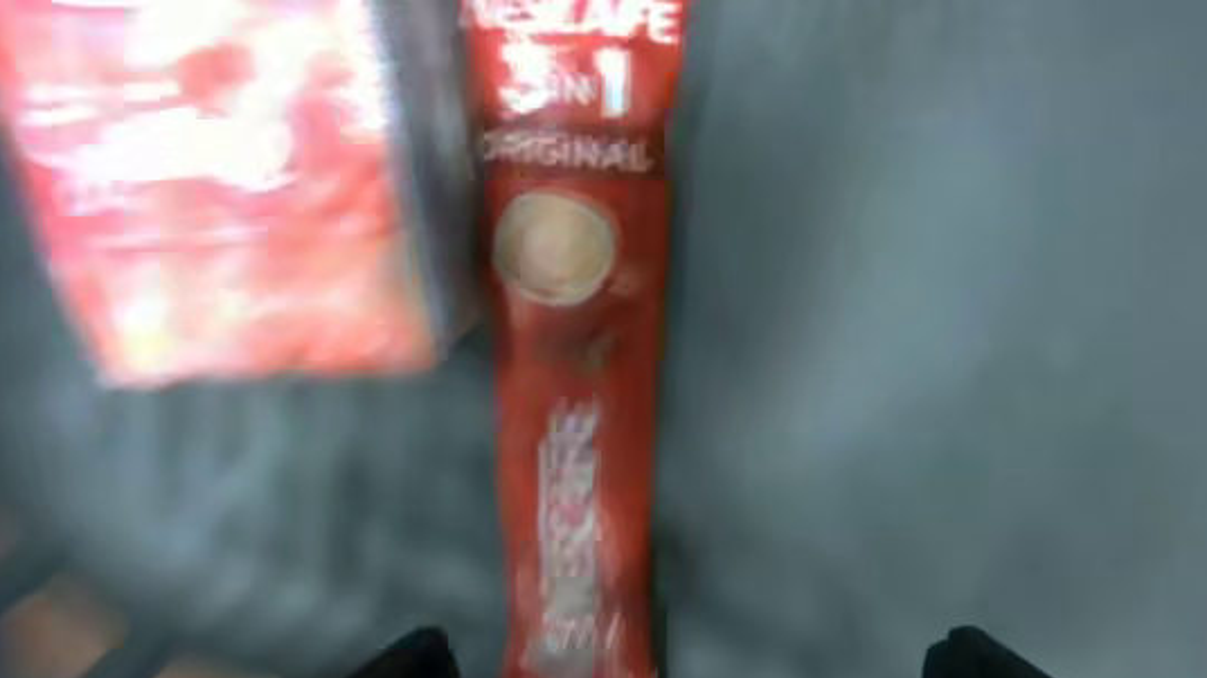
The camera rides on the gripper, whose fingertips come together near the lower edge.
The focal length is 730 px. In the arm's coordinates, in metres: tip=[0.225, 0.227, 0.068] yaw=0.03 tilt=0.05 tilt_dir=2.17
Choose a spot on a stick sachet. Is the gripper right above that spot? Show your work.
Stick sachet: at (570, 386)
Spot straight below the gripper: (704, 483)
Gap right in the picture ≈ -0.021 m
Gap up in the picture ≈ 0.024 m
Picture right, in the arm's axes = (cos(yaw), sin(yaw)) = (cos(0.03), sin(0.03)) = (1.000, 0.030)
Picture up, in the arm's axes = (-sin(yaw), cos(yaw)) = (-0.030, 1.000)
Move = gap right · picture right + gap up · picture up = -0.021 · (1.000, 0.030) + 0.024 · (-0.030, 1.000) = (-0.022, 0.023) m
New position = tip + move = (0.225, 0.227) + (-0.022, 0.023) = (0.203, 0.250) m
Distance to move = √((-0.022)² + 0.023²) = 0.032 m
Lined up (within 0.02 m)? 0.032 ≥ 0.02, so no
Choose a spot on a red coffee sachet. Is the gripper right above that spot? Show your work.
Red coffee sachet: at (570, 451)
Spot straight below the gripper: (704, 483)
Gap right in the picture ≈ -0.023 m
Gap up in the picture ≈ 0.011 m
Picture right, in the arm's axes = (cos(yaw), sin(yaw)) = (cos(0.03), sin(0.03)) = (1.000, 0.030)
Picture up, in the arm's axes = (-sin(yaw), cos(yaw)) = (-0.030, 1.000)
Move = gap right · picture right + gap up · picture up = -0.023 · (1.000, 0.030) + 0.011 · (-0.030, 1.000) = (-0.023, 0.010) m
New position = tip + move = (0.225, 0.227) + (-0.023, 0.010) = (0.202, 0.237) m
Distance to move = √((-0.023)² + 0.010²) = 0.025 m
Lined up (within 0.02 m)? 0.025 ≥ 0.02, so no
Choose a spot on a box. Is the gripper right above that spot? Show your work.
Box: at (228, 183)
Spot straight below the gripper: (704, 483)
Gap right in the picture ≈ -0.061 m
Gap up in the picture ≈ 0.057 m
Picture right, in the arm's axes = (cos(yaw), sin(yaw)) = (cos(0.03), sin(0.03)) = (1.000, 0.030)
Picture up, in the arm's axes = (-sin(yaw), cos(yaw)) = (-0.030, 1.000)
Move = gap right · picture right + gap up · picture up = -0.061 · (1.000, 0.030) + 0.057 · (-0.030, 1.000) = (-0.063, 0.055) m
New position = tip + move = (0.225, 0.227) + (-0.063, 0.055) = (0.162, 0.282) m
Distance to move = √((-0.063)² + 0.055²) = 0.084 m
Lined up (within 0.02 m)? 0.084 ≥ 0.02, so no
